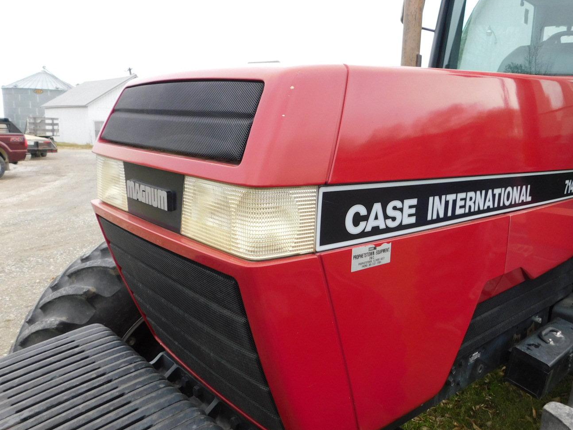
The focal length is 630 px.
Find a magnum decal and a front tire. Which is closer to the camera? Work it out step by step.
Magnum decal: pixel (431, 203), depth ~ 225.8 cm
Front tire: pixel (80, 301), depth ~ 326.2 cm
Comparison: 225.8 < 326.2
Closer to the camera: magnum decal
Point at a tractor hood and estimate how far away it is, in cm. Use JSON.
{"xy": [349, 125], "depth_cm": 197.0}
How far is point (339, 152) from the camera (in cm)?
194.6
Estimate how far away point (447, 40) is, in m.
3.882
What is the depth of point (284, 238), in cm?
190.3
